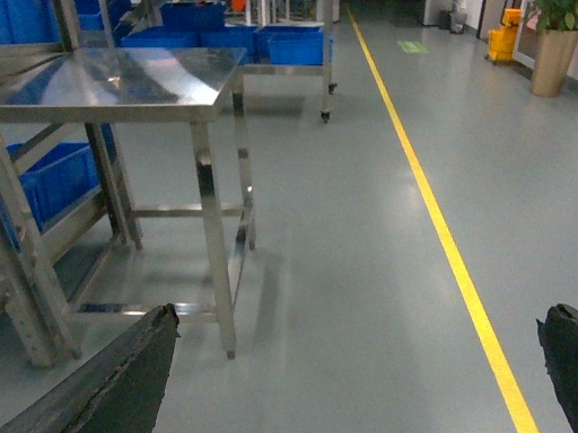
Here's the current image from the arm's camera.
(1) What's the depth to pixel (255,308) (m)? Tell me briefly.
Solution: Estimated at 1.6 metres.
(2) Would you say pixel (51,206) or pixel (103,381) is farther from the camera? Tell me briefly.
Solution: Probably pixel (51,206).
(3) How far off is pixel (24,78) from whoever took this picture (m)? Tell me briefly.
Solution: 1.2 metres or so.
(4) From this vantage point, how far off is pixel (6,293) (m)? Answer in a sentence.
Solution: Its depth is about 1.2 metres.
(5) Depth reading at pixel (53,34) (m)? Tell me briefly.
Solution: Depth: 1.5 metres.
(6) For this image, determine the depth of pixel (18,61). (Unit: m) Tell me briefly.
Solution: 1.2 metres from the camera.
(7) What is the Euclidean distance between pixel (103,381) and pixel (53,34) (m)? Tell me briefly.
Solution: Straight line: 1.7 metres.
